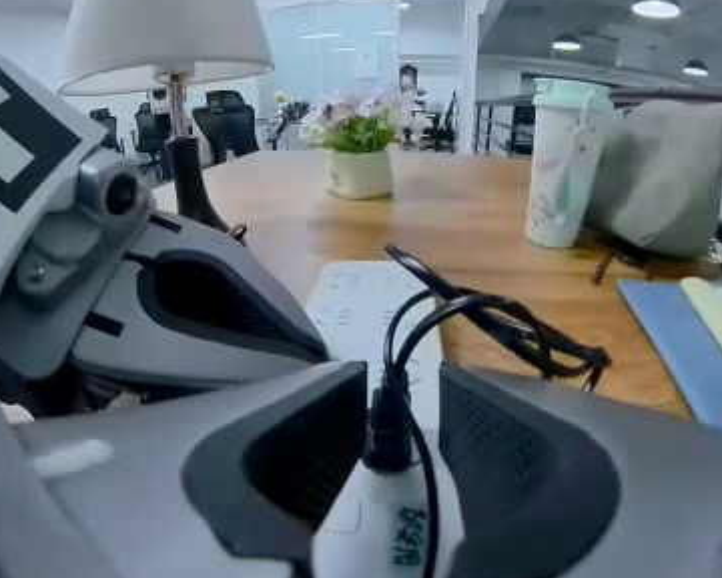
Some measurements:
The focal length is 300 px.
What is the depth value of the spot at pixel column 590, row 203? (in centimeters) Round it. 30 centimeters
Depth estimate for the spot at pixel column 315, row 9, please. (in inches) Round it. 114 inches
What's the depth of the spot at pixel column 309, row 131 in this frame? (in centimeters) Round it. 43 centimeters
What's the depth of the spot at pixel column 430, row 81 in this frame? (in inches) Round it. 140 inches
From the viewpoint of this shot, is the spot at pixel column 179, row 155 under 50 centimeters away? yep
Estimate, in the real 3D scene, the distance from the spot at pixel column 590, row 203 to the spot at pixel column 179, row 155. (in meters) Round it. 0.47 meters
